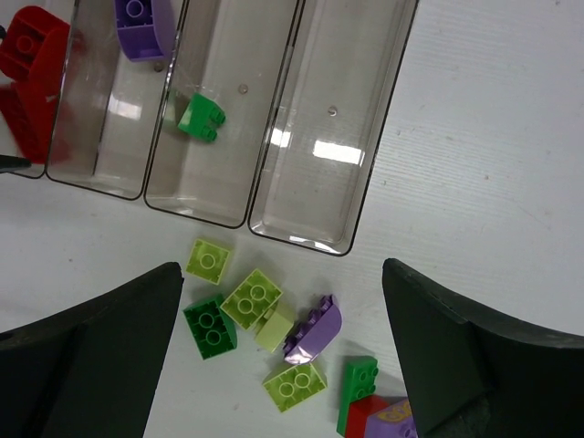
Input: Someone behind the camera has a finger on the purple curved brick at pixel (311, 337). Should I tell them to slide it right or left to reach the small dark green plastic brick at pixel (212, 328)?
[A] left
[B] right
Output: [A] left
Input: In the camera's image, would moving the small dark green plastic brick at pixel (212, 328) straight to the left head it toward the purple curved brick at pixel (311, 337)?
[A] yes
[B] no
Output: [B] no
